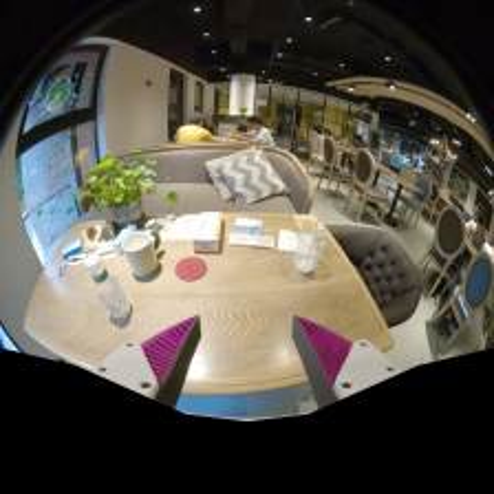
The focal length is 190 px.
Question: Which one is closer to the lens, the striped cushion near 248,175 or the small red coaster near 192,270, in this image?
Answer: small red coaster

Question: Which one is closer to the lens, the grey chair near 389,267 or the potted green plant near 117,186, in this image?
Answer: potted green plant

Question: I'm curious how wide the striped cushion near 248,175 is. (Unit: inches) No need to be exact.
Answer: 19

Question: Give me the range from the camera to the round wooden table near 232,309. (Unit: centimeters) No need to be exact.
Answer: 42

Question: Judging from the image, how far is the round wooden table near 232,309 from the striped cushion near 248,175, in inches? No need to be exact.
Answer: 43

